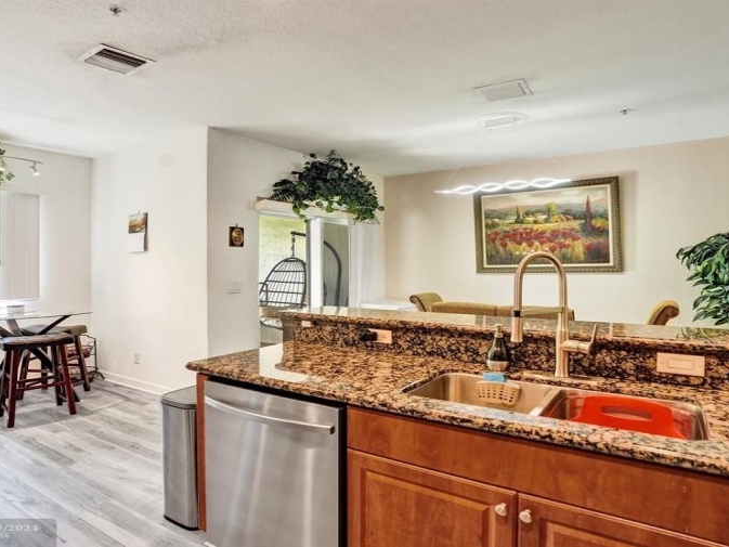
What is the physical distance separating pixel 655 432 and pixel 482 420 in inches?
25.7

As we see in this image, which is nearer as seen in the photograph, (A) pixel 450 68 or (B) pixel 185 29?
(B) pixel 185 29

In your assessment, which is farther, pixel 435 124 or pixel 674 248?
pixel 674 248

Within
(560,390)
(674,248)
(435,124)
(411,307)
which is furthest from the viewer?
(411,307)

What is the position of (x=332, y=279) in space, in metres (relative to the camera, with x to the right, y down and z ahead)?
(-0.42, 0.08, 5.79)

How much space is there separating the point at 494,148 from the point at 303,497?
4.25m

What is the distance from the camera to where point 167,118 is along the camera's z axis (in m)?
3.72

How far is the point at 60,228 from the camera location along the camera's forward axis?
4.81 meters

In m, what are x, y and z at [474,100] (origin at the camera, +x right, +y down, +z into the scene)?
(0.79, -1.26, 3.49)

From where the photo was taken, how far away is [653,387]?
160 centimetres

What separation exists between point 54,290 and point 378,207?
3.71 metres

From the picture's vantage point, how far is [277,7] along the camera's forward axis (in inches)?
83.9

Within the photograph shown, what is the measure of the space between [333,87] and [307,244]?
2.57 metres

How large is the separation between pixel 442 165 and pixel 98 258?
4123 mm

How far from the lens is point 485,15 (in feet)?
7.56

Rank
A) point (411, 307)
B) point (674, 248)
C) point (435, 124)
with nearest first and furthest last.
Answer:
point (435, 124)
point (674, 248)
point (411, 307)

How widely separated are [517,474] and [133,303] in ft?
14.4

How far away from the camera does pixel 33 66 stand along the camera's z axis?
8.61ft

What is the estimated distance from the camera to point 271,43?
8.15 feet

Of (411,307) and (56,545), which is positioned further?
(411,307)

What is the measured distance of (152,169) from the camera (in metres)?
4.47

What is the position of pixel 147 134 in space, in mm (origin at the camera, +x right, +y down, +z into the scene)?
(-2001, -1279, 4182)

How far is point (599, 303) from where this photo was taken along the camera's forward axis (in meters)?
5.14
